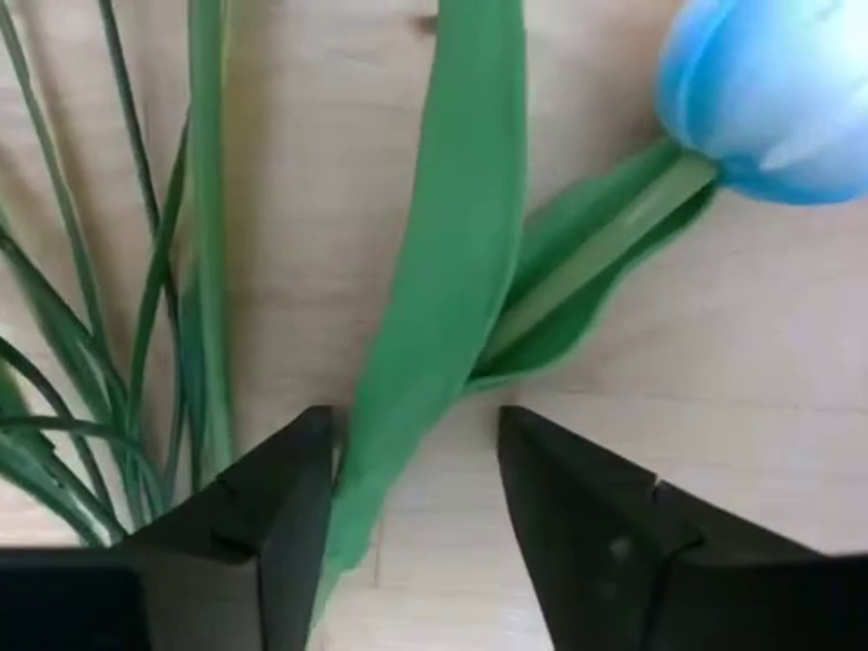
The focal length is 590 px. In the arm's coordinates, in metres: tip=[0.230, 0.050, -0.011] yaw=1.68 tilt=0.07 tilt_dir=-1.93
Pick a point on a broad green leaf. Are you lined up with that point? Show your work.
Broad green leaf: at (436, 310)
Going straight down, the gripper lands at: (414, 428)
Offset right in the picture ≈ 0.003 m
Offset up in the picture ≈ 0.026 m
Picture right, in the arm's axes = (cos(yaw), sin(yaw)) = (cos(1.68), sin(1.68)) = (-0.109, 0.994)
Picture up, in the arm's axes = (-sin(yaw), cos(yaw)) = (-0.994, -0.109)
Move = offset right × picture right + offset up × picture up = 0.003 × (-0.109, 0.994) + 0.026 × (-0.994, -0.109) = (-0.026, 0.000) m
Goal = tip + move = (0.230, 0.050) + (-0.026, 0.000) = (0.204, 0.050) m
Distance to move = √((-0.026)² + 0.000²) = 0.026 m
Lined up (within 0.02 m)? 0.026 ≥ 0.02, so no
